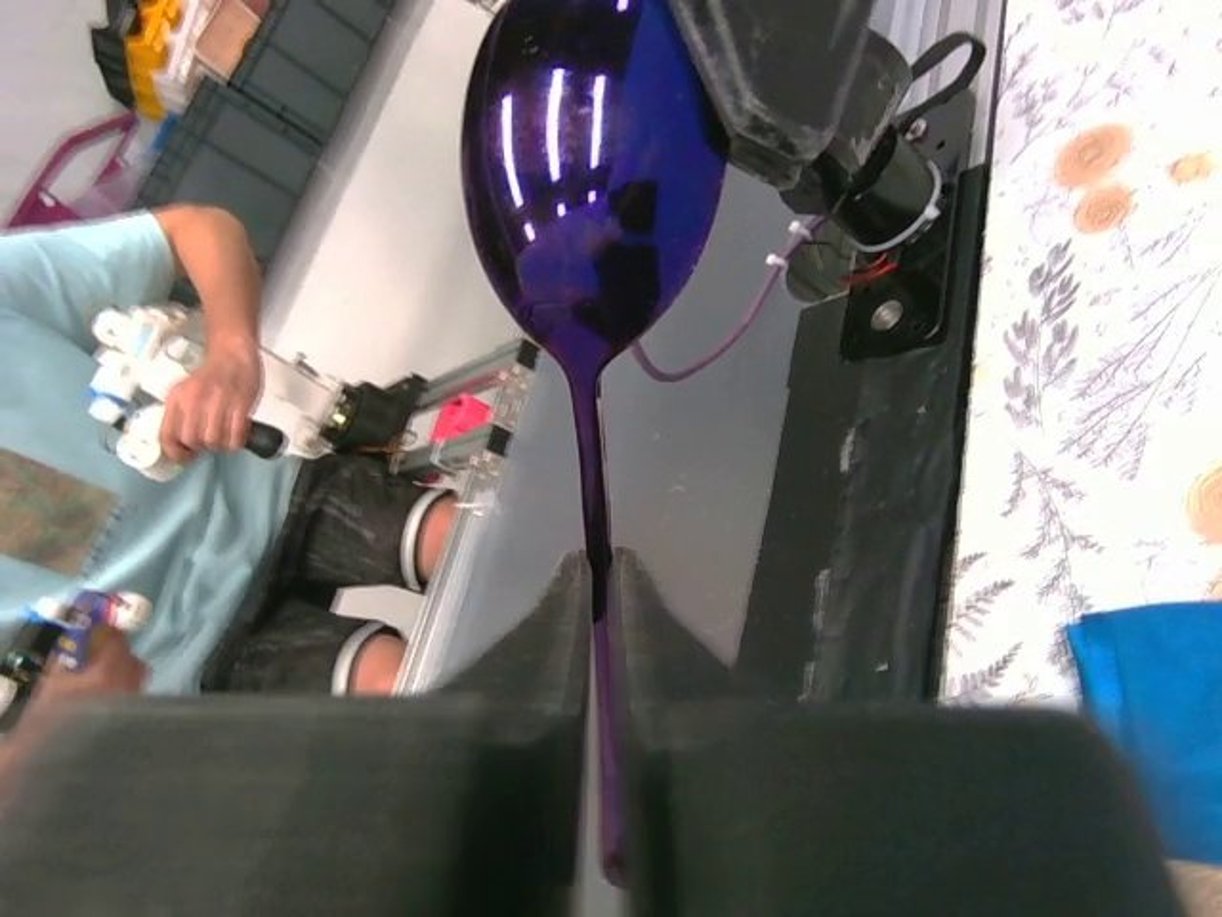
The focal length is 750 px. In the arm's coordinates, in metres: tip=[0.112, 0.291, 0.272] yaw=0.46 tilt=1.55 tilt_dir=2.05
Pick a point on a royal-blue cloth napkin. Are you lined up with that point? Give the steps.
Royal-blue cloth napkin: at (1148, 660)
Where the gripper would land if lowered straight down: (1097, 800)
Error right in the picture ≈ 0.042 m
Error up in the picture ≈ 0.035 m
Picture right, in the arm's axes = (cos(yaw), sin(yaw)) = (cos(0.46), sin(0.46)) = (0.896, 0.444)
Picture up, in the arm's axes = (-sin(yaw), cos(yaw)) = (-0.444, 0.896)
Move = error right × picture right + error up × picture up = 0.042 × (0.896, 0.444) + 0.035 × (-0.444, 0.896) = (0.022, 0.050) m
New position = tip + move = (0.112, 0.291) + (0.022, 0.050) = (0.134, 0.341) m
Length of the move = √(0.022² + 0.050²) = 0.055 m
Lined up (within 0.02 m)? 0.055 ≥ 0.02, so no
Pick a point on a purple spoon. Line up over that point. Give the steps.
Purple spoon: at (592, 132)
Where the gripper would land if lowered straight down: (1097, 800)
Error right in the picture ≈ 0.055 m (measured in the arm's xy plane; from this camera angle, the point appears left of the landing spot)
Error up in the picture ≈ 0.023 m
Picture right, in the arm's axes = (cos(yaw), sin(yaw)) = (cos(0.46), sin(0.46)) = (0.896, 0.444)
Picture up, in the arm's axes = (-sin(yaw), cos(yaw)) = (-0.444, 0.896)
Move = error right × picture right + error up × picture up = 0.055 × (0.896, 0.444) + 0.023 × (-0.444, 0.896) = (0.039, 0.045) m
New position = tip + move = (0.112, 0.291) + (0.039, 0.045) = (0.151, 0.336) m
Length of the move = √(0.039² + 0.045²) = 0.060 m
Lined up to begin with (within 0.02 m)? 0.060 ≥ 0.02, so no
